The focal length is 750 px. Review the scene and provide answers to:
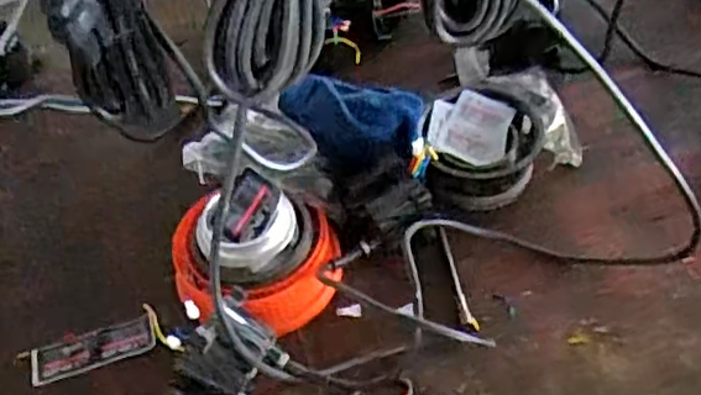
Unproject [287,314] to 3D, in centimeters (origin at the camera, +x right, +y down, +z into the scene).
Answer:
(-5.9, 11.0, 70.7)

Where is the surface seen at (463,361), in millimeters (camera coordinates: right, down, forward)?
(106, 154, 706)

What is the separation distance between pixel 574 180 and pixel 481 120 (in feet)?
0.430

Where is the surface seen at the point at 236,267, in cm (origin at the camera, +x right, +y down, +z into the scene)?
(-10.6, 6.5, 70.3)

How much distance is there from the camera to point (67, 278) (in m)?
0.883

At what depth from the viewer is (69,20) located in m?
0.345

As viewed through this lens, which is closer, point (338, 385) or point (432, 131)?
point (338, 385)

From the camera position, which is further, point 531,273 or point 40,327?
point 40,327

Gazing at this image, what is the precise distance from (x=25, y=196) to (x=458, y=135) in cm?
50.6

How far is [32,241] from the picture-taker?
0.882 m

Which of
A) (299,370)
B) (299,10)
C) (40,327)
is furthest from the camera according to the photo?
(40,327)

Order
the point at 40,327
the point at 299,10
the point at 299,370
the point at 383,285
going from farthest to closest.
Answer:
the point at 40,327, the point at 383,285, the point at 299,370, the point at 299,10

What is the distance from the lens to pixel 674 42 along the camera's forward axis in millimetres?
978

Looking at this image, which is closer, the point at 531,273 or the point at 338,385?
the point at 338,385

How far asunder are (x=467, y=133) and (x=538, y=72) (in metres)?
0.168

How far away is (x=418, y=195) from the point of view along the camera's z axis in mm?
714

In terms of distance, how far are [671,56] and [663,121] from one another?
134 mm

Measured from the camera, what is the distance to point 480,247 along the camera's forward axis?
30.88 inches

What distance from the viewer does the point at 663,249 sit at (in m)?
0.773

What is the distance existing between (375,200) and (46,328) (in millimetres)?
428

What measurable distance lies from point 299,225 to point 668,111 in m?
0.471

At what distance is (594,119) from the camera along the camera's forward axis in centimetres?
86.5

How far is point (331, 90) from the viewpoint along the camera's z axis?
78.5 centimetres
